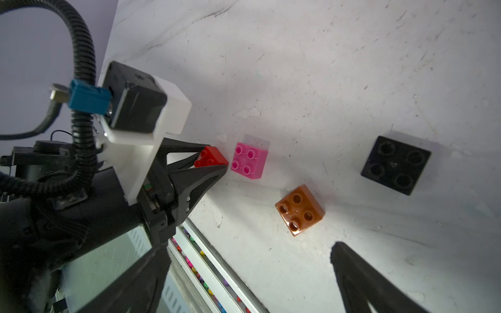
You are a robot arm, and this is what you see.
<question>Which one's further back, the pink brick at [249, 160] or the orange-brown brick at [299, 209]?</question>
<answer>The pink brick.</answer>
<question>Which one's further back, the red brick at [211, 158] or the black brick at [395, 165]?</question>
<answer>The red brick.</answer>
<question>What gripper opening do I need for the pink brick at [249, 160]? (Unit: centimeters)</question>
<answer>Approximately 3.6 centimeters.</answer>
